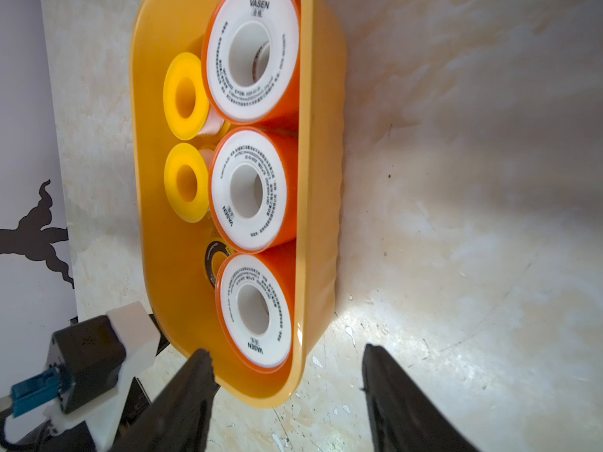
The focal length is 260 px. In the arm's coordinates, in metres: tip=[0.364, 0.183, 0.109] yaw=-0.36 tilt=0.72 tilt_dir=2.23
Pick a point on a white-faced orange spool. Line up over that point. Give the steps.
White-faced orange spool: pixel (254, 165)
Going straight down, the gripper lands at: (379, 284)
Gap right in the image ≈ -0.059 m
Gap up in the image ≈ 0.071 m
Image right, in the arm's axes = (cos(yaw), sin(yaw)) = (cos(-0.36), sin(-0.36)) = (0.936, -0.352)
Image up, in the arm's axes = (-sin(yaw), cos(yaw)) = (0.352, 0.936)
Move = gap right × image right + gap up × image up = -0.059 × (0.936, -0.352) + 0.071 × (0.352, 0.936) = (-0.030, 0.087) m
New position = tip + move = (0.364, 0.183) + (-0.030, 0.087) = (0.334, 0.270) m
Length of the move = √((-0.030)² + 0.087²) = 0.092 m
Already lined up (within 0.02 m)? 0.092 ≥ 0.02, so no
